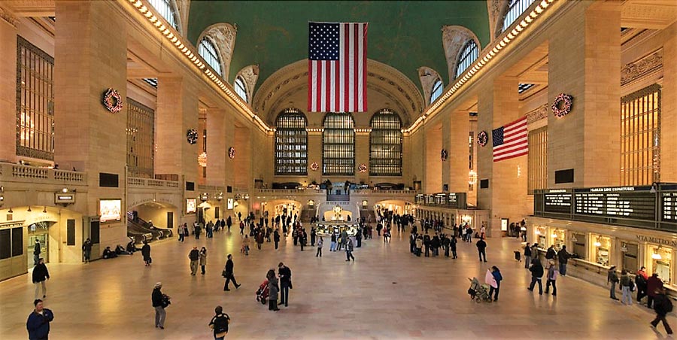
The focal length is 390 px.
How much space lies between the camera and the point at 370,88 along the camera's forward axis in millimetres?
53562

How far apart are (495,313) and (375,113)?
4768 centimetres

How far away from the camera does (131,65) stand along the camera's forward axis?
25.3 metres

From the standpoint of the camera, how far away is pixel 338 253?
60.1 feet

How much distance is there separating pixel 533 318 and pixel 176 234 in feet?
71.0

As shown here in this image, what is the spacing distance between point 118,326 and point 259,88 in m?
37.9

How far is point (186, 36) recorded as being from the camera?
84.6ft

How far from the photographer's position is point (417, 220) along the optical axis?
132 feet

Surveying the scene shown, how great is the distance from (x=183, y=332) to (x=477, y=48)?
28.5 m

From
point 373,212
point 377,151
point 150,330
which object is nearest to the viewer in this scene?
point 150,330

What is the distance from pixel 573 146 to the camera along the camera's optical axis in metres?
16.4

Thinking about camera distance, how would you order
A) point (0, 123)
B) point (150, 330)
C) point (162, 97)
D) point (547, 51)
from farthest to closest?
point (162, 97), point (547, 51), point (0, 123), point (150, 330)

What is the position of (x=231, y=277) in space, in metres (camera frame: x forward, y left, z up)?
(11.00, 3.05, -3.05)

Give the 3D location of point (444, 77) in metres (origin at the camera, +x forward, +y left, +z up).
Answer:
(36.22, -9.90, 8.70)

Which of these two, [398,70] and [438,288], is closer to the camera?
[438,288]

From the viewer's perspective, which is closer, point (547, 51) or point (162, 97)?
point (547, 51)

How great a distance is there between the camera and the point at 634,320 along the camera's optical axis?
341 inches

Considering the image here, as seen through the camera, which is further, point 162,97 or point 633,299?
point 162,97

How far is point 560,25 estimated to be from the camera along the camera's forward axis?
17.6m

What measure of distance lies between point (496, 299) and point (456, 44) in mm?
26926

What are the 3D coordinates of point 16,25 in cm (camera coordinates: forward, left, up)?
(1817, 1514, 680)

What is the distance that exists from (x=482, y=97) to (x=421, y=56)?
10859 millimetres

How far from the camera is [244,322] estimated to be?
8.41 meters
